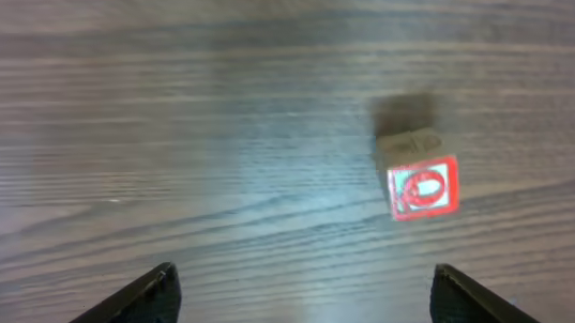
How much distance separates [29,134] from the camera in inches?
7.19

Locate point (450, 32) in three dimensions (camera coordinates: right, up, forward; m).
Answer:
(0.072, 0.057, 0.148)

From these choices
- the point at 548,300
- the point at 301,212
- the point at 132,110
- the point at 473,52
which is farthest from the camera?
the point at 548,300

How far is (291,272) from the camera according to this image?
22.1cm

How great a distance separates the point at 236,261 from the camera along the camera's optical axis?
0.717 ft

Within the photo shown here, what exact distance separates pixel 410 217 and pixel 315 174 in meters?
0.054

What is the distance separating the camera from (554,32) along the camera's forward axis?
146mm

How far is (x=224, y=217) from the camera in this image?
20.2 centimetres

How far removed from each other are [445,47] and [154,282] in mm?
146

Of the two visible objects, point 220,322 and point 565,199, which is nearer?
point 565,199

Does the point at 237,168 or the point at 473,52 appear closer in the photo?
the point at 473,52

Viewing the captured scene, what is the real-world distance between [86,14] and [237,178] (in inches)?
3.99

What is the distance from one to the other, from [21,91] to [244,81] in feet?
0.355

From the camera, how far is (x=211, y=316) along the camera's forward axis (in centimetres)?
24.4

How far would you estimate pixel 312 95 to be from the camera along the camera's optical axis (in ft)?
0.542

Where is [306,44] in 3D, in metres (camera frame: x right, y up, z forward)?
(0.009, 0.052, 0.154)

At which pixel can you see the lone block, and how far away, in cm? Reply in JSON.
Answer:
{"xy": [423, 183], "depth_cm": 14.8}

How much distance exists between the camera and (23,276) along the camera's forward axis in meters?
0.233
